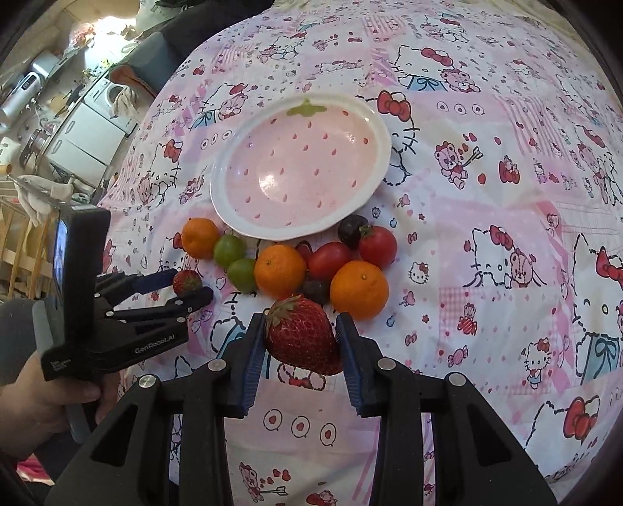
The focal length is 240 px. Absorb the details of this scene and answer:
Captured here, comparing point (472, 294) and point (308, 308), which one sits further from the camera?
point (472, 294)

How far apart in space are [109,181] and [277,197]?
2.297 m

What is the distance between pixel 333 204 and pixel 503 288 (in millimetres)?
165

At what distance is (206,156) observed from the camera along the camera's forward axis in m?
0.298

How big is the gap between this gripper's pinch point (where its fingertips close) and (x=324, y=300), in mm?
55

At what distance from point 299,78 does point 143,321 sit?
1.192 ft

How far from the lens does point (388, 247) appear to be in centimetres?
16.9

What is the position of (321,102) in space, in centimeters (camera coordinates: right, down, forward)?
(2.4, -19.0, 24.8)

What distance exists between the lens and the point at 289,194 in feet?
0.803

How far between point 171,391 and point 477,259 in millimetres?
197

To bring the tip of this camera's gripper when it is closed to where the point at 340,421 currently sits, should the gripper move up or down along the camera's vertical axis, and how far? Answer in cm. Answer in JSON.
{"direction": "down", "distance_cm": 7.8}

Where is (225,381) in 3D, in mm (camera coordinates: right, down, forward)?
(-26, 41, 70)

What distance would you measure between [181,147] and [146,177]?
0.083m

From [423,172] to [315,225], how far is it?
0.116 m

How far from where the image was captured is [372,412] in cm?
6.0

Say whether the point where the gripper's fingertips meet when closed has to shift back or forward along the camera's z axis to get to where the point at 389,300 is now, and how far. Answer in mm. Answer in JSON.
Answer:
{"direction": "forward", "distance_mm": 43}

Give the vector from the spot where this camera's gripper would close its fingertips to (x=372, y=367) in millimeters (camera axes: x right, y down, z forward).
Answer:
(23, 1, -54)

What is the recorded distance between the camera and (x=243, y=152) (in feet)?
0.899

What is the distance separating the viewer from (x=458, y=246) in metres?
0.154

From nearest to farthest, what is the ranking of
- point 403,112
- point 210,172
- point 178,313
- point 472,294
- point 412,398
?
point 412,398
point 472,294
point 178,313
point 403,112
point 210,172

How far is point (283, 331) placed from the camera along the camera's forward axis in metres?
0.098

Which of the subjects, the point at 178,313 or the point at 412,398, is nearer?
the point at 412,398

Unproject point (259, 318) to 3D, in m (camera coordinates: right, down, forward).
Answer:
(-0.020, 0.028, 0.109)

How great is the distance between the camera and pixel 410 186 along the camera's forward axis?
18.8 cm

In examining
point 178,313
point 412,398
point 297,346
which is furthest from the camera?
point 178,313

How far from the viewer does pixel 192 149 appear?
0.305 m

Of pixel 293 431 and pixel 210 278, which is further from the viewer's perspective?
pixel 210 278
